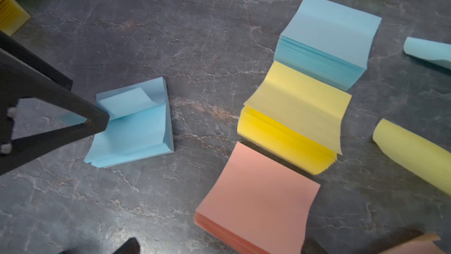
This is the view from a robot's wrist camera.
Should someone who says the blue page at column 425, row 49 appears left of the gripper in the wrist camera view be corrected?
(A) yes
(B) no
(A)
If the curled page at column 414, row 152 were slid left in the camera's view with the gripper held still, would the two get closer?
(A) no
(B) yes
(B)
